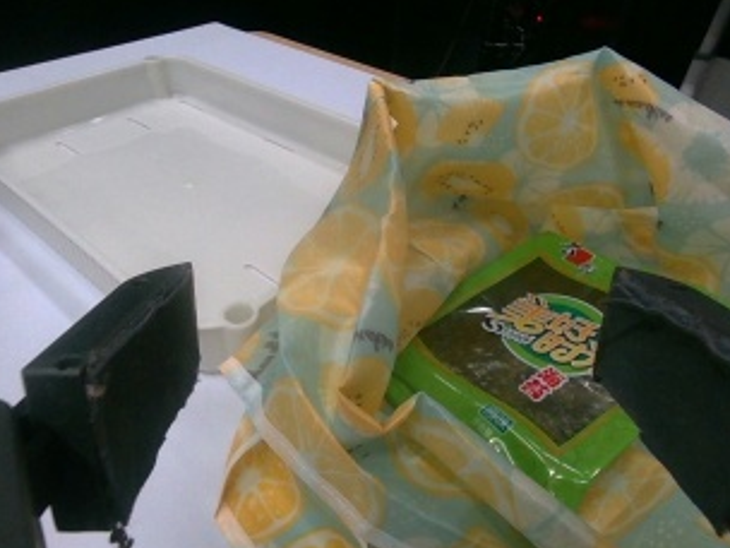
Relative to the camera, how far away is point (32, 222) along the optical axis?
1.008 feet

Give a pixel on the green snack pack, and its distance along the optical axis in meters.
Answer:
[519,356], 0.231 meters

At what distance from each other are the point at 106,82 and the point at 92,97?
0.018m

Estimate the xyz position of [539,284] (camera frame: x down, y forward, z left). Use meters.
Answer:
(0.005, 0.265, -0.087)

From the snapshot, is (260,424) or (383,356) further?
(260,424)

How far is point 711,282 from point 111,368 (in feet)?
0.922

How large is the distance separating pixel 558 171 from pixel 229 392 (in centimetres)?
18.5

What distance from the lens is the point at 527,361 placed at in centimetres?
22.9

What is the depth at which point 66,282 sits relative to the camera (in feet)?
0.942

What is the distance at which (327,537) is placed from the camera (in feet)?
0.605

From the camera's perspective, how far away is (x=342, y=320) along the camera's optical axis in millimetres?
170

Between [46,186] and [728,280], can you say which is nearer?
[728,280]

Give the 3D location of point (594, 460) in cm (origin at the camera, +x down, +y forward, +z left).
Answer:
(6.7, 19.1, -8.2)

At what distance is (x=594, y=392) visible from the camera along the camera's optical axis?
21.5cm

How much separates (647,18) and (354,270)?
1763 mm

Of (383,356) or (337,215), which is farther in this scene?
(337,215)

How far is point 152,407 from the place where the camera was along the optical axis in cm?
7.4

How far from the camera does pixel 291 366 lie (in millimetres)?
158
